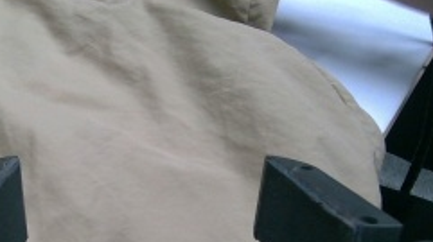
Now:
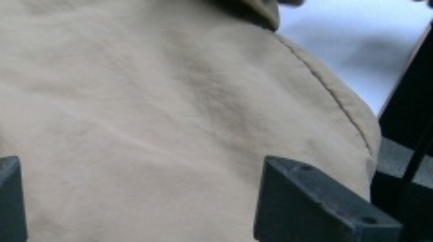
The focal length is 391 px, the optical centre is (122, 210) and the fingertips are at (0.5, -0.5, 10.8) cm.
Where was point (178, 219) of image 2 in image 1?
[197, 217]
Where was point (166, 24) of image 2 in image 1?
[174, 31]
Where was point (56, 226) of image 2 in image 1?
[87, 220]
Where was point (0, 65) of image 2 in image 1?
[30, 78]
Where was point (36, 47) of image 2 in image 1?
[61, 63]
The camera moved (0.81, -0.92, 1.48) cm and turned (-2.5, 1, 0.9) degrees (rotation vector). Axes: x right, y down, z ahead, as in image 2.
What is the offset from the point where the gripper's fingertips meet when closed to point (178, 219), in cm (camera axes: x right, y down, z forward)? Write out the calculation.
Same point in image 1: (197, 217)
Lens distortion: small
Corrected for the turn = (197, 217) rotated by (2.5, -1, -0.9) degrees = (190, 199)
Disparity in y = 199 − 219 = -20 px
Pixels from centre = 199 − 210 = -11 px
Depth = (focal length × move down − pixels from centre × move ahead) / disparity = (391 × (-0.92) − (-11) × 1.48) / (-20) = (-359.72 − (-16.28)) / (-20) = -343.44 / (-20) = 17.2 cm
Right of the camera = (x − centre x) × depth / focal length = (178 − 122) × 17.2 / 391 = 2.5 cm
Down from the camera = (y − centre y) × depth / focal length = (219 − 210) × 17.2 / 391 = 0.4 cm
From the fingertips = (right, down, depth) − fingertips = (2.5, 0.4, 17.2) − (0.5, -0.5, 10.8) = (2.0, 0.9, 6.4) cm
Between the fingers? no
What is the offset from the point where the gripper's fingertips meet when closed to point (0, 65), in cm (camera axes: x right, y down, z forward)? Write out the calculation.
Same point in image 1: (30, 78)
Lens distortion: small
Corrected for the turn = (30, 78) rotated by (2.5, -1, -0.9) degrees = (19, 60)
Disparity in x = 19 − 0 = 19 px
Pixels from centre = 19 − 122 = -103 px
Depth = (focal length × move right − pixels from centre × move ahead) / disparity = (391 × 0.81 − (-103) × 1.48) / 19 = (316.71 − (-152.44)) / 19 = 469.15 / 19 = 24.7 cm
Right of the camera = (x − centre x) × depth / focal length = (0 − 122) × 24.7 / 391 = -7.7 cm
Down from the camera = (y − centre y) × depth / focal length = (65 − 210) × 24.7 / 391 = -9.2 cm
From the fingertips = (right, down, depth) − fingertips = (-7.7, -9.2, 24.7) − (0.5, -0.5, 10.8) = (-8.2, -8.7, 13.9) cm
Between the fingers? no
